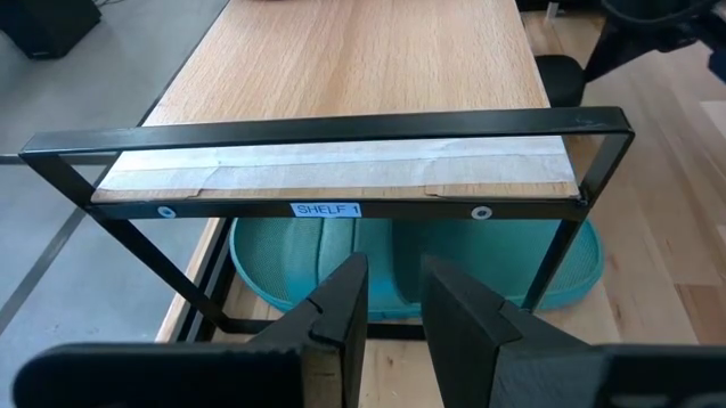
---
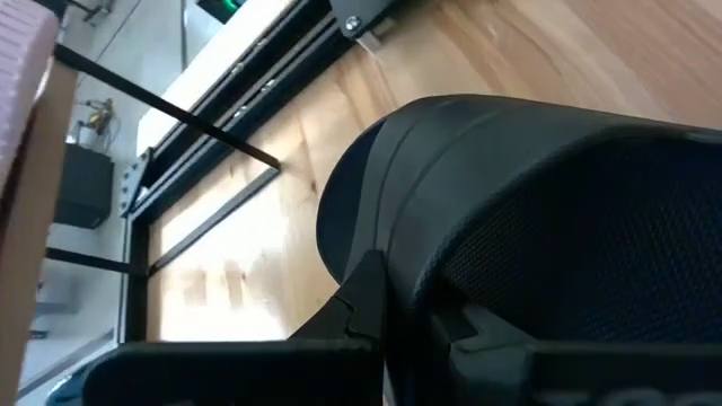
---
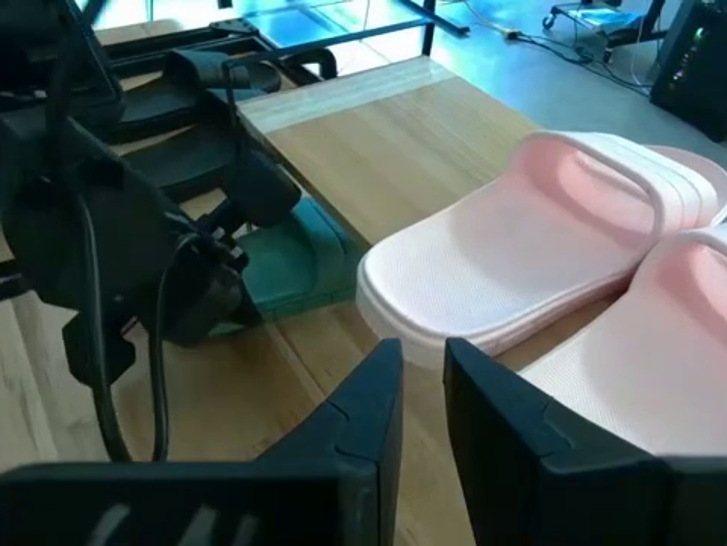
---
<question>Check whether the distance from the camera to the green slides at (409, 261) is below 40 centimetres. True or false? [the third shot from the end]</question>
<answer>true</answer>
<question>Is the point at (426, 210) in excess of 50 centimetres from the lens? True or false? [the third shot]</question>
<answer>false</answer>
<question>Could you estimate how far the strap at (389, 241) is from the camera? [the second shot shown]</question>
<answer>About 9.9 centimetres.</answer>
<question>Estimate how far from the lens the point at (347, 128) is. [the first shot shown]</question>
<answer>Depth: 12.4 centimetres.</answer>
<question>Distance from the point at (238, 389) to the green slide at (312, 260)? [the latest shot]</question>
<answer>Roughly 11.9 centimetres.</answer>
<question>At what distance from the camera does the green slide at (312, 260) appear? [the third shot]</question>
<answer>Around 42.1 centimetres.</answer>
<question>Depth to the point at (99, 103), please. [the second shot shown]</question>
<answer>The camera is 354.2 centimetres from the point at (99, 103).</answer>
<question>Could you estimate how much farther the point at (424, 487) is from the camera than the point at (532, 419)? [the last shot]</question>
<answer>by 26.9 centimetres</answer>
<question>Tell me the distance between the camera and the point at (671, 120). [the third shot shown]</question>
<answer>The depth is 237.2 centimetres.</answer>
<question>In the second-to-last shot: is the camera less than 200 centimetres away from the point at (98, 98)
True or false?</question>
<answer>false</answer>
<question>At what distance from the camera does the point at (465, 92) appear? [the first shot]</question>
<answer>About 16.7 centimetres from the camera.</answer>
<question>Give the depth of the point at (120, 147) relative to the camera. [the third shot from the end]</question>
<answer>13.5 centimetres from the camera.</answer>
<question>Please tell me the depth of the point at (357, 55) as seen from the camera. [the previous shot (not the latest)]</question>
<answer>Close to 26.4 centimetres.</answer>
